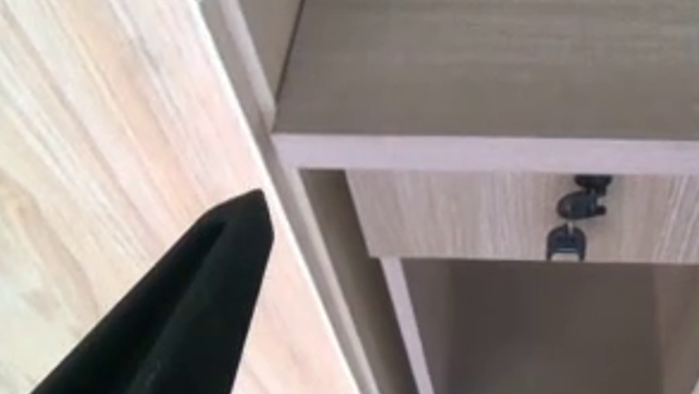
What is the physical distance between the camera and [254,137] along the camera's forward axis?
0.434 m

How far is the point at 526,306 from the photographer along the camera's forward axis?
98.0 cm

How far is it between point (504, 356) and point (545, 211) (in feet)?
1.722

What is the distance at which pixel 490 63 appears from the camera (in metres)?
0.435

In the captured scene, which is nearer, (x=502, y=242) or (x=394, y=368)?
(x=502, y=242)

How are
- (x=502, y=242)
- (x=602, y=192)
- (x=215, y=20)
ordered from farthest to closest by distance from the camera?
(x=502, y=242)
(x=602, y=192)
(x=215, y=20)

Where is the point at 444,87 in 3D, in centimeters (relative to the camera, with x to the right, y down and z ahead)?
(5.2, -5.9, 42.9)

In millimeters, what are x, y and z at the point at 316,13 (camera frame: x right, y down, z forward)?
(-17, -106, 477)

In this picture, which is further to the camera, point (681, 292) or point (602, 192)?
point (681, 292)

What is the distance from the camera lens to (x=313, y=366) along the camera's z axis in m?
0.678

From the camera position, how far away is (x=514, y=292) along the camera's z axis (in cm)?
99.4

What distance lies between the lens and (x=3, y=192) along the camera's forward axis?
513mm

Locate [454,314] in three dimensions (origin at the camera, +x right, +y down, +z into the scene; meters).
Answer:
(0.133, 0.149, 0.983)

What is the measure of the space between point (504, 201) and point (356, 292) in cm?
20.0

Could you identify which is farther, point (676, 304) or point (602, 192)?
point (676, 304)

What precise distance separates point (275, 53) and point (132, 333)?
1.138 ft

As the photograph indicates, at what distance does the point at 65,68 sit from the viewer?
0.412 metres

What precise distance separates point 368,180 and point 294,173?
4.3 cm

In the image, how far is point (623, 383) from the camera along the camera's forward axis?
2.954ft

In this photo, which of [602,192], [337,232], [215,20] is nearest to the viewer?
[215,20]

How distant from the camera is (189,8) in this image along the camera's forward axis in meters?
0.366

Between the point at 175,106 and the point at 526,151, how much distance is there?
179 millimetres

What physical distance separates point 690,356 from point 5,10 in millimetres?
645
